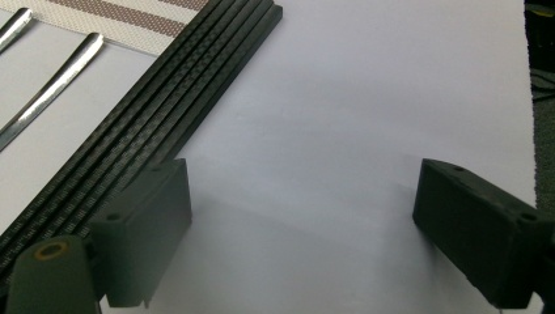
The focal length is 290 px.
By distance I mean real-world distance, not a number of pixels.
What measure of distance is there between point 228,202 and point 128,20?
11.6 cm

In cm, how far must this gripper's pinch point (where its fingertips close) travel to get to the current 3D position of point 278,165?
0.9

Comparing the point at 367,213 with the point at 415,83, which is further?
the point at 415,83

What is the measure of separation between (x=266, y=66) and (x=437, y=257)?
105mm

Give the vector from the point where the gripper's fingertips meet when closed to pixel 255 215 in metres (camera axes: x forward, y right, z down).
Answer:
(-0.010, -0.016, 0.015)

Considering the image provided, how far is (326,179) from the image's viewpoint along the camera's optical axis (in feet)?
0.36

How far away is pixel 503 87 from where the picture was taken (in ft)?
0.43

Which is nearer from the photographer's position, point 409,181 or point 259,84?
point 409,181

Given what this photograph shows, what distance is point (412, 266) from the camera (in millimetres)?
95

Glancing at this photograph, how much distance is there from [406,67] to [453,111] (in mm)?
30

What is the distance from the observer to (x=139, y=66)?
0.14 metres

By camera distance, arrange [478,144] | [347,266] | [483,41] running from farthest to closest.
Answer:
[483,41] > [478,144] > [347,266]

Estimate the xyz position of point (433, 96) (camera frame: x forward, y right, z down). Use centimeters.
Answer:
(12.8, 7.1, -2.7)

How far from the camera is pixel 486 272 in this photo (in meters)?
0.06

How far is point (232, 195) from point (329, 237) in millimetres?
38

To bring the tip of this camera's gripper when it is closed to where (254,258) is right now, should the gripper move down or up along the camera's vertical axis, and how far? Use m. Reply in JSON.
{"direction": "down", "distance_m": 0.028}

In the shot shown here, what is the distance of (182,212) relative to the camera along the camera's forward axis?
0.310 feet

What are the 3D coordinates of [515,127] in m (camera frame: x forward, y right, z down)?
(0.120, 0.102, -0.012)

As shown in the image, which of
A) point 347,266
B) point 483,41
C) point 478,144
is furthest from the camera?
point 483,41

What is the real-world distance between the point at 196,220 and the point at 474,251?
8.3cm

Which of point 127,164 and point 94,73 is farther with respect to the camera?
point 94,73

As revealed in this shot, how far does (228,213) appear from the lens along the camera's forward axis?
103 mm

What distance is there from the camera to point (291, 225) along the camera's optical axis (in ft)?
0.33

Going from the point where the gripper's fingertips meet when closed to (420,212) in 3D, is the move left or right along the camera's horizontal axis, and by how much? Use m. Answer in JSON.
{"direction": "right", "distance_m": 0.039}

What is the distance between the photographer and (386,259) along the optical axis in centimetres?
9.6

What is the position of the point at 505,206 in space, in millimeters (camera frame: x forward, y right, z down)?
(60, 49, 11)

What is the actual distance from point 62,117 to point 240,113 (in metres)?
0.08
